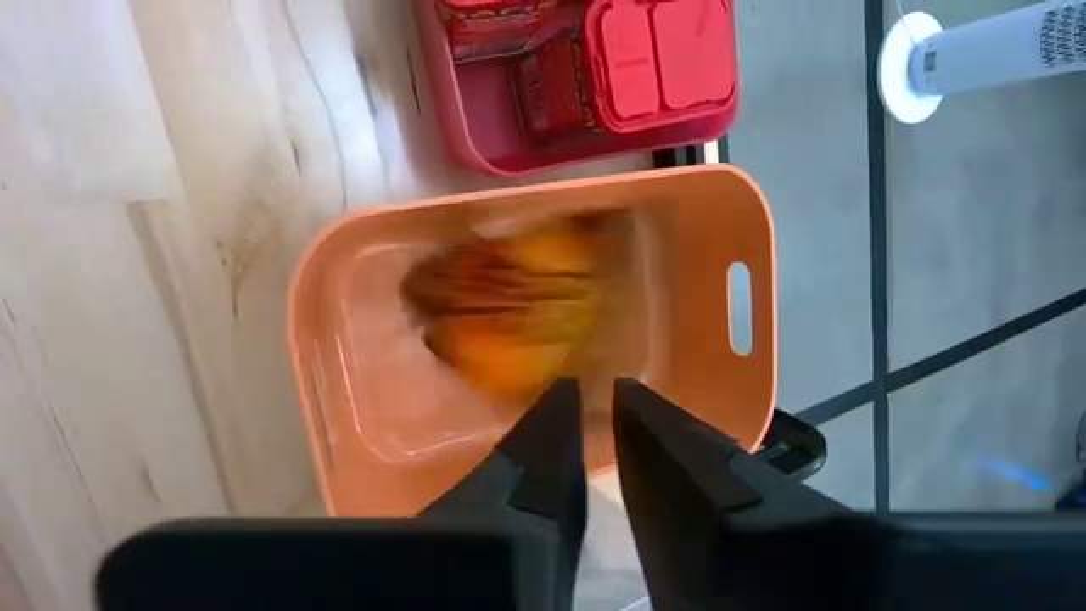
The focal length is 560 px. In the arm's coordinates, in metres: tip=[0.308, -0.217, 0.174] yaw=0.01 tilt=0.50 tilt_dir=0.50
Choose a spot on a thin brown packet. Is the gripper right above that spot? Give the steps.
Thin brown packet: pixel (511, 314)
Where the gripper would land: (420, 307)
Error right in the picture ≈ 0.040 m
Error up in the picture ≈ -0.004 m
Picture right, in the arm's axes = (cos(yaw), sin(yaw)) = (cos(0.01), sin(0.01)) = (1.000, 0.010)
Picture up, in the arm's axes = (-sin(yaw), cos(yaw)) = (-0.010, 1.000)
Move = error right * picture right + error up * picture up = 0.040 * (1.000, 0.010) + (-0.004) * (-0.010, 1.000) = (0.040, -0.004) m
New position = tip + move = (0.308, -0.217) + (0.040, -0.004) = (0.348, -0.221) m
Distance to move = sqrt(0.040^2 + (-0.004)^2) = 0.040 m
Lined up (within 0.02 m)? 0.040 >= 0.02, so no
